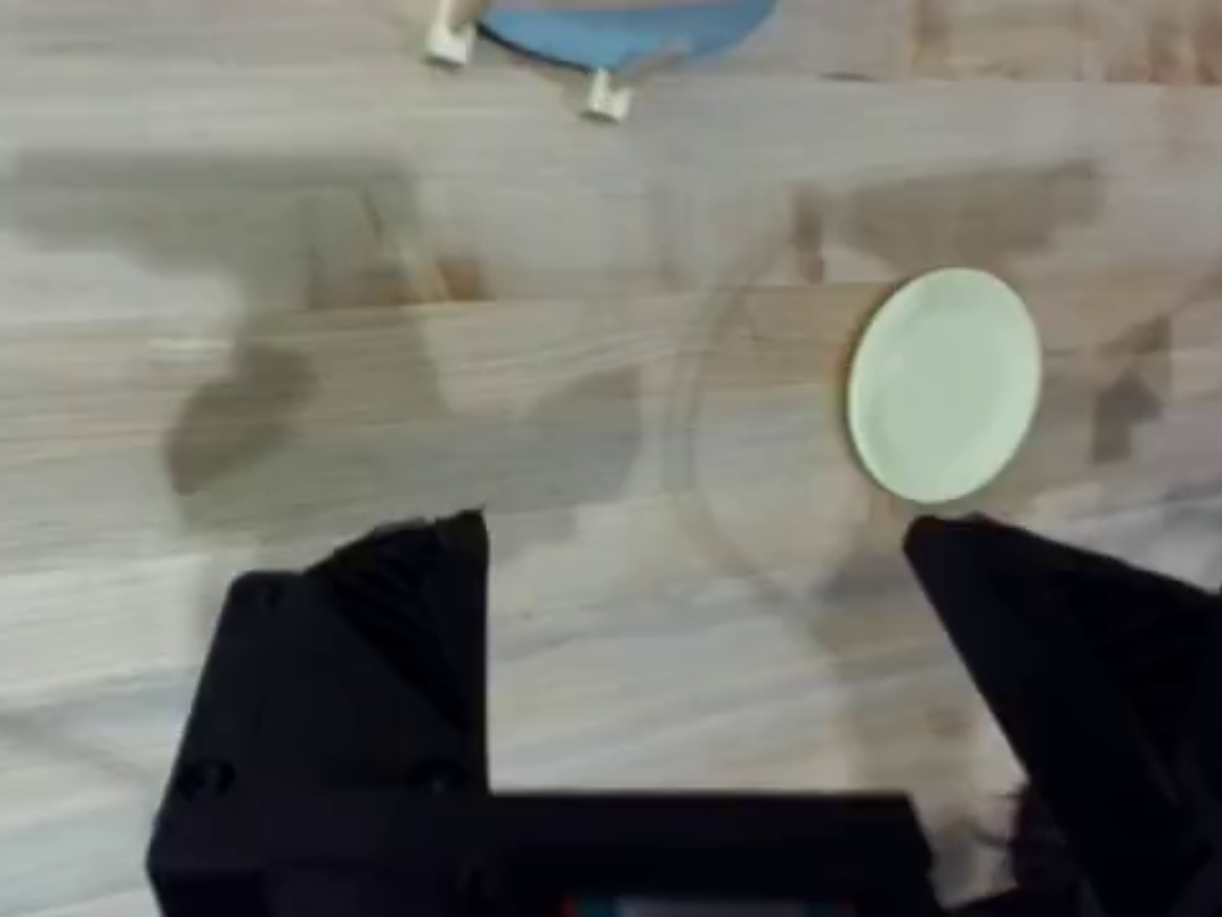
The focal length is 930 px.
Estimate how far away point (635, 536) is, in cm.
42.3
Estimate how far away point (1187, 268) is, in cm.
49.9
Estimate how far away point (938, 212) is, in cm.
44.3
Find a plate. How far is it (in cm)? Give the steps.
Position in the image: (945, 357)
Endpoints: (944, 271), (944, 500)
Apparent size = 500 - 271 = 229 px
Physical size ~ 11.5 cm
Depth = focal length * physical size / apparent size = 930 * 11.5 / 229 = 46.7 cm
